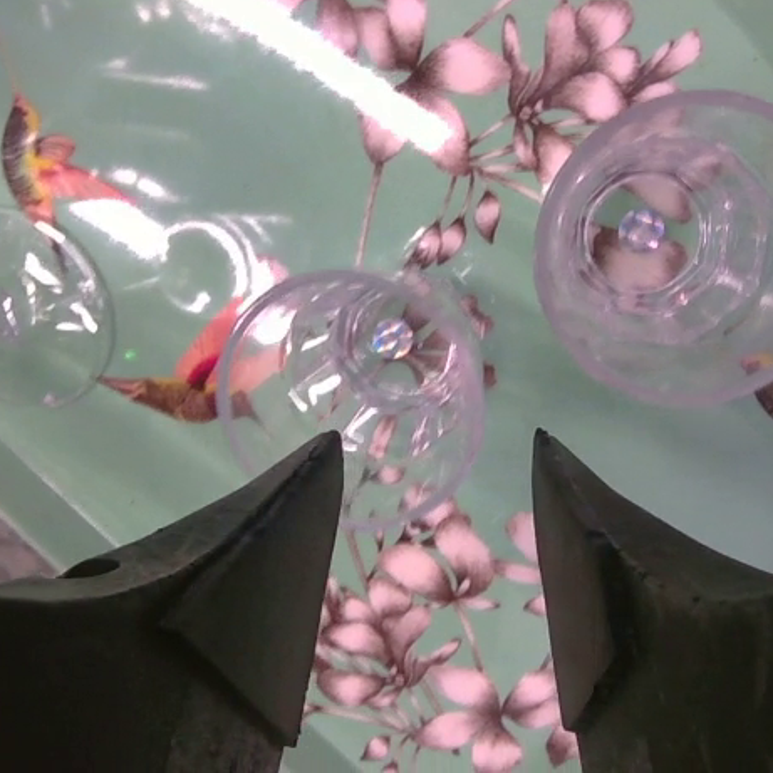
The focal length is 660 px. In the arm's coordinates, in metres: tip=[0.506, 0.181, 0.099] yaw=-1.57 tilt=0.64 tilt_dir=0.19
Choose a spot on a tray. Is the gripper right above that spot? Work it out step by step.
Tray: at (77, 136)
Where the gripper would land: (474, 369)
Offset right in the picture ~ -0.134 m
Offset up in the picture ~ 0.076 m
Picture right, in the arm's axes = (cos(yaw), sin(yaw)) = (cos(-1.57), sin(-1.57)) = (0.001, -1.000)
Picture up, in the arm's axes = (-sin(yaw), cos(yaw)) = (1.000, 0.001)
Move = offset right * picture right + offset up * picture up = -0.134 * (0.001, -1.000) + 0.076 * (1.000, 0.001) = (0.076, 0.134) m
Target = tip + move = (0.506, 0.181) + (0.076, 0.134) = (0.582, 0.315) m
Distance to move = sqrt(0.076**2 + 0.134**2) = 0.154 m
Lined up (within 0.02 m)? 0.154 >= 0.02, so no
